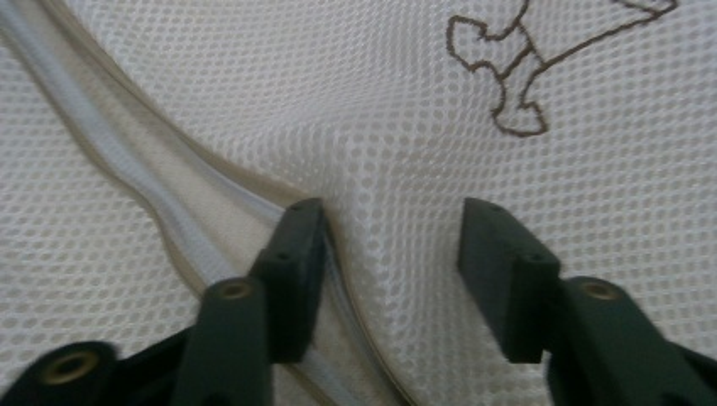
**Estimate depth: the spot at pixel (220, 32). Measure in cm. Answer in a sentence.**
The z-distance from the camera to the spot at pixel (220, 32) is 13.6 centimeters.

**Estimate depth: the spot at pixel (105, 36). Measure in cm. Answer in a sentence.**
The z-distance from the camera to the spot at pixel (105, 36) is 12.4 centimeters.

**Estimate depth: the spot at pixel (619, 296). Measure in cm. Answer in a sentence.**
The z-distance from the camera to the spot at pixel (619, 296) is 6.4 centimeters.

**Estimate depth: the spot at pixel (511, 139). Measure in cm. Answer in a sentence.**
The z-distance from the camera to the spot at pixel (511, 139) is 10.8 centimeters.

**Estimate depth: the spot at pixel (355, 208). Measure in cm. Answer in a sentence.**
The z-distance from the camera to the spot at pixel (355, 208) is 9.2 centimeters.

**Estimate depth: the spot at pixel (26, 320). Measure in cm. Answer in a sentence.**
The z-distance from the camera to the spot at pixel (26, 320) is 9.1 centimeters.

